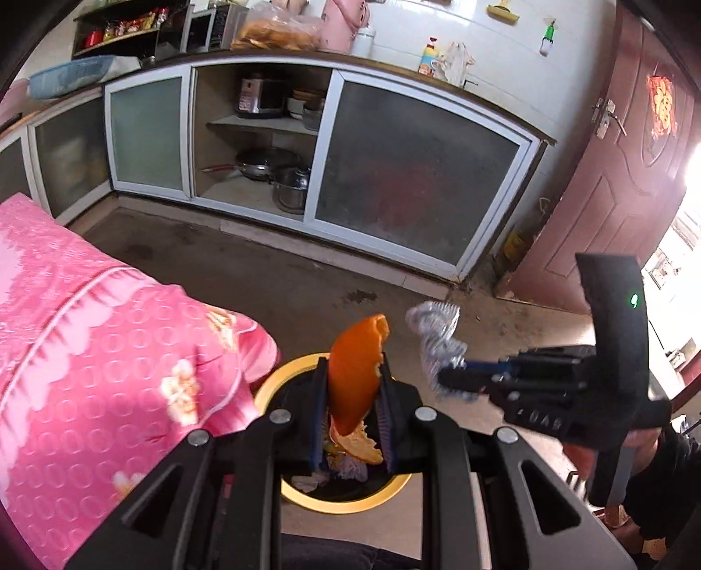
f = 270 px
Q1. Where along the depth axis is the curled orange peel located at (356, 377), counting from the camera?
A1. It's about 10.1 cm away.

Q2. Tell me how far it is between the curled orange peel located at (356, 377) and the surface at (336, 262).
A2. It's about 95.4 cm.

Q3. hey which is further back, the surface at (406, 311) or the surface at (542, 298)
A3. Farther: the surface at (542, 298)

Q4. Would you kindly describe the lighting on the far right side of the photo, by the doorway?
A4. Very bright, overexposed daylight

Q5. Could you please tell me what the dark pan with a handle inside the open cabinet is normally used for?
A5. Cooking or frying food

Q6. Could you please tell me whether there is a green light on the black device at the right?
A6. Yes, a small green light is glowing on the black device.

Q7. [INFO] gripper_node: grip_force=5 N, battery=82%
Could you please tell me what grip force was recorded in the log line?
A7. The recorded grip force was 5 N.

Q8. Identify the one closer to the camera: the surface at (349, 379) or the yellow-rimmed trash bin located at (277, 382).
A8. Pretty sure it's the surface at (349, 379).

